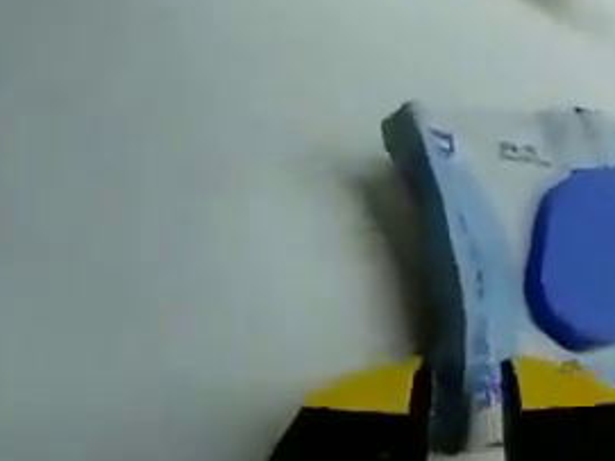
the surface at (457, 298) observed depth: 5.1 inches.
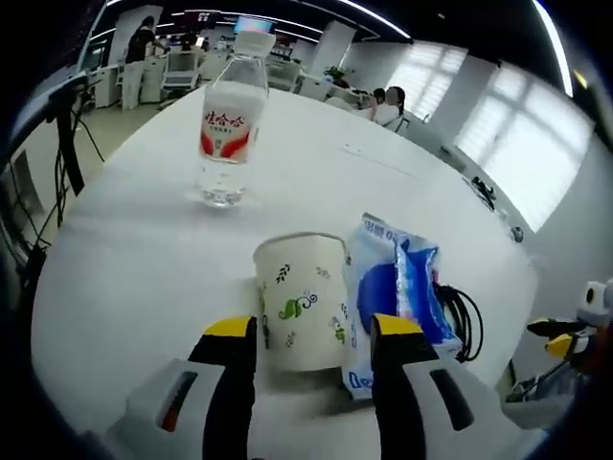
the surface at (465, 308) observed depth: 8.5 inches.
